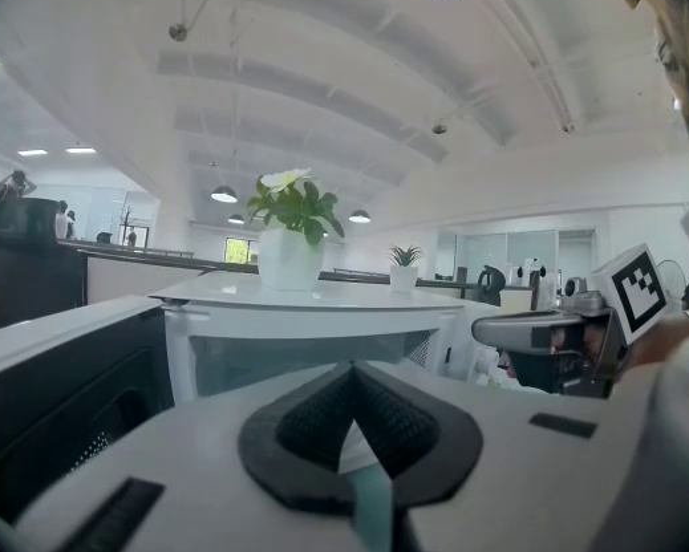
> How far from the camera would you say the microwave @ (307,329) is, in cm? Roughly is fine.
17 centimeters
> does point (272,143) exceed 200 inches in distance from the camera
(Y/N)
N
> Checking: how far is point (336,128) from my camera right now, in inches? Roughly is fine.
121 inches
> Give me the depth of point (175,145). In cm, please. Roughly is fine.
293 centimeters
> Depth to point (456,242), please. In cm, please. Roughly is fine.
442 centimeters
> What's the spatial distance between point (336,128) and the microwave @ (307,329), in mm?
3987 millimeters
